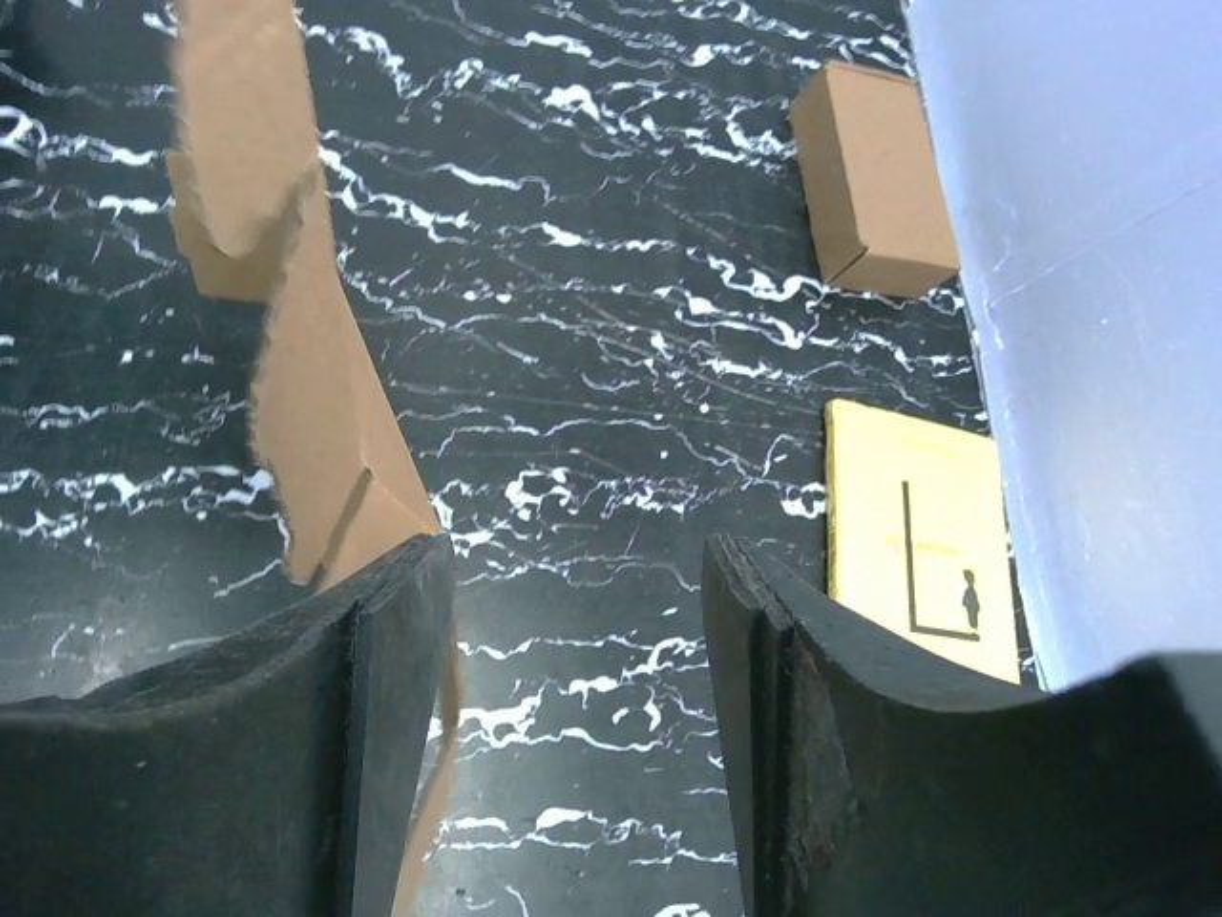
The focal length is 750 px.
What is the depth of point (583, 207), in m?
0.537
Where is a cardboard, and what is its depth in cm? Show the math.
Location: (881, 224)
Endpoints: (841, 63), (897, 295)
Size in pixels = sqrt((897 - 841)**2 + (295 - 63)**2) = 239 px
True size ~ 19.5 cm
Distance = focal length * true size / size in pixels = 750 * 19.5 / 239 = 61.2 cm
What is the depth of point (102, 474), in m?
0.384
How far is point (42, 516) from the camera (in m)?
0.369
